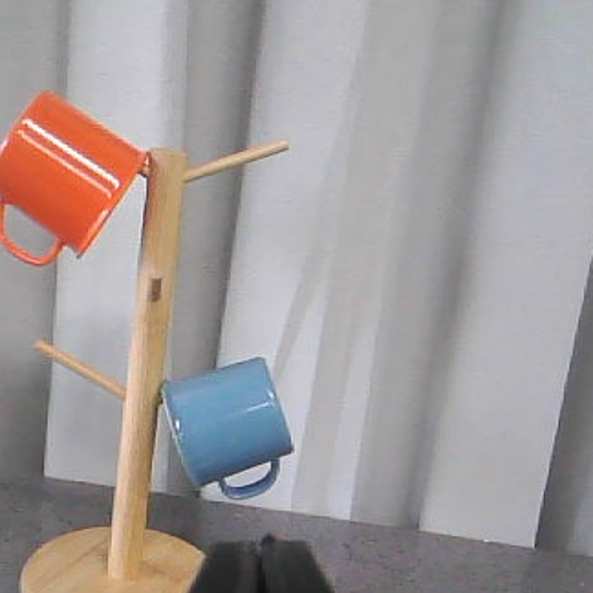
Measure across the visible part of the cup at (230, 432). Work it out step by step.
Physical span ≈ 6.8 cm
Opposite edges: (177, 448), (285, 417)
Span in pixels = sqrt((285 - 177)^2 + (448 - 417)^2) = 112 px
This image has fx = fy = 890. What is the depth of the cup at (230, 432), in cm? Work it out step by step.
Distance = focal length * physical span / span in pixels = 890 * 6.8 / 112 = 54.0 cm
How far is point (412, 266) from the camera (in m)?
0.681
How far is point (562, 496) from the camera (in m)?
0.737
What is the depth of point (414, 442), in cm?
73.3
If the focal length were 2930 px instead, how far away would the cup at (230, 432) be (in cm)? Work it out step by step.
Distance = focal length * physical span / span in pixels = 2930 * 6.8 / 112 = 177.9 cm
